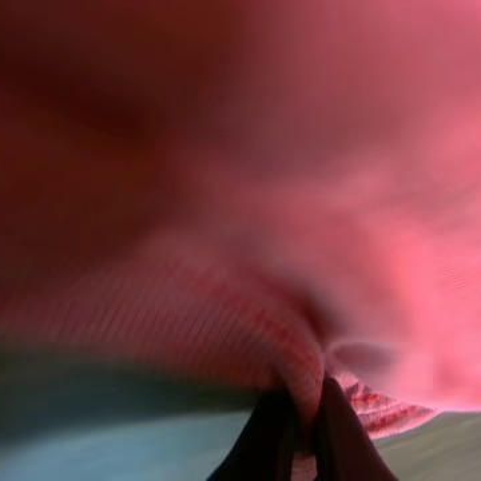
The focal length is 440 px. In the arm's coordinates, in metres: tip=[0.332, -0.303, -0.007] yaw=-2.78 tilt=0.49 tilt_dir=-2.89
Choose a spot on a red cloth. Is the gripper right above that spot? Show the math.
Red cloth: at (398, 198)
Spot straight below the gripper: (297, 389)
Offset right in the image ≈ 0.023 m
Offset up in the image ≈ 0.041 m
Image right, in the arm's axes = (cos(yaw), sin(yaw)) = (cos(-2.78), sin(-2.78)) = (-0.935, -0.354)
Image up, in the arm's axes = (-sin(yaw), cos(yaw)) = (0.354, -0.935)
Move = offset right · image right + offset up · image up = 0.023 · (-0.935, -0.354) + 0.041 · (0.354, -0.935) = (-0.007, -0.046) m
Target = tip + move = (0.332, -0.303) + (-0.007, -0.046) = (0.325, -0.349) m
Distance to move = √((-0.007)² + (-0.046)²) = 0.047 m
Lined up (within 0.02 m)? 0.047 ≥ 0.02, so no
